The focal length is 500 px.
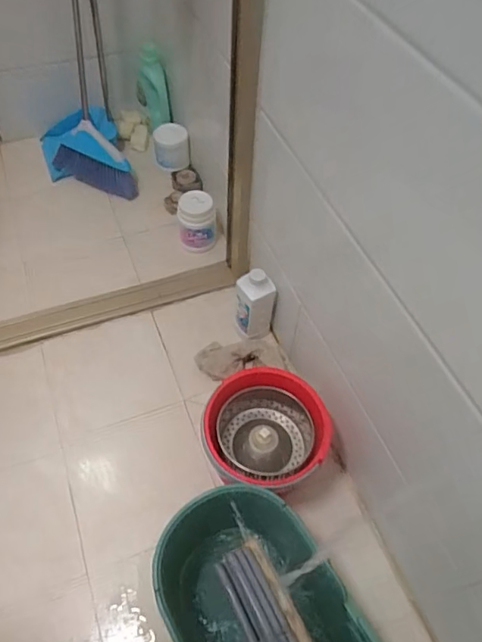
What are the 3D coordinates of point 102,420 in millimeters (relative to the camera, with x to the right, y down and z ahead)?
(-324, 233, 1179)

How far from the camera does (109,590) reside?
981 mm

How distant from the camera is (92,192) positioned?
5.176 ft

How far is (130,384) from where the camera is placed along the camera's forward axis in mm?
1241

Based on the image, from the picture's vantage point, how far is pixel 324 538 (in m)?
1.061

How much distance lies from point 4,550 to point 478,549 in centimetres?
92.2

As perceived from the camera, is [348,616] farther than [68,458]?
No

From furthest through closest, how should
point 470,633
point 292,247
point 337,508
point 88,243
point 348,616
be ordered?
point 88,243
point 292,247
point 337,508
point 470,633
point 348,616

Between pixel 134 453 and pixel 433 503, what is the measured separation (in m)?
0.643

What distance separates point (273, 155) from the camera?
3.907 feet

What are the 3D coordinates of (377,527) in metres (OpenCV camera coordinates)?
(0.281, 0.427, 1.042)

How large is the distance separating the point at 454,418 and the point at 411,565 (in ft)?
0.992

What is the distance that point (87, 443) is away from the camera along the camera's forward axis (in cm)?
114.8

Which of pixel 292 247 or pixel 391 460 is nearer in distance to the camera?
pixel 391 460

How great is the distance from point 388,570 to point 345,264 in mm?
632

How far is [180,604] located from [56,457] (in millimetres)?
420

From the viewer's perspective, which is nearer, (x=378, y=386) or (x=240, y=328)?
(x=378, y=386)

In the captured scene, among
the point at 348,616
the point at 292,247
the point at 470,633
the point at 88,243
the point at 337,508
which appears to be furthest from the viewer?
the point at 88,243

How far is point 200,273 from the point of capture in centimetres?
140.8

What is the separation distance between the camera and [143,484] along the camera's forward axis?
3.601ft

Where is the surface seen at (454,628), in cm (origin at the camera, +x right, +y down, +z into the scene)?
(39.4, 56.9, 93.1)

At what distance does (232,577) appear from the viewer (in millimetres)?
719

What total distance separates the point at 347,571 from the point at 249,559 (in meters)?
0.369
